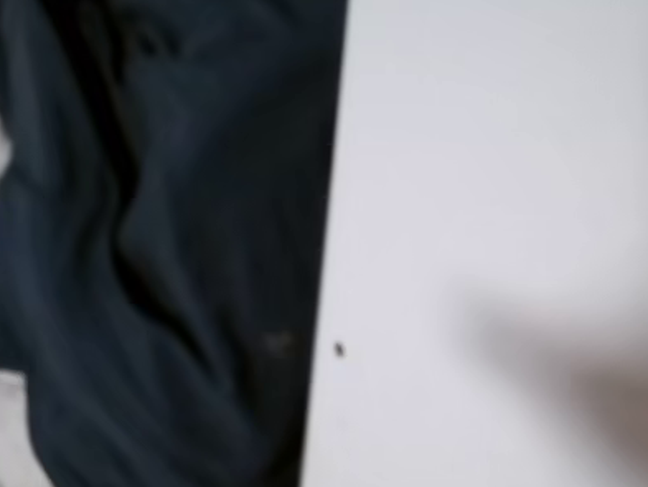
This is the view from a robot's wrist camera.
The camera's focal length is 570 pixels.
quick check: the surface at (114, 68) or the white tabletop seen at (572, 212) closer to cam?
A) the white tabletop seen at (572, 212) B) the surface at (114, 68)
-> A) the white tabletop seen at (572, 212)
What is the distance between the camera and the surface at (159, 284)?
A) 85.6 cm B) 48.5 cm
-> B) 48.5 cm
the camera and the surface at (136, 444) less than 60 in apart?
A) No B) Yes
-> B) Yes
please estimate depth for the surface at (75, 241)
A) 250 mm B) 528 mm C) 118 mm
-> B) 528 mm
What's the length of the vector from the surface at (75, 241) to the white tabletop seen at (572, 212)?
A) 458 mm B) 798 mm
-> A) 458 mm
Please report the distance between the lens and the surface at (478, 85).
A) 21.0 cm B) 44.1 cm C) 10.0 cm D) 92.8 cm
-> A) 21.0 cm
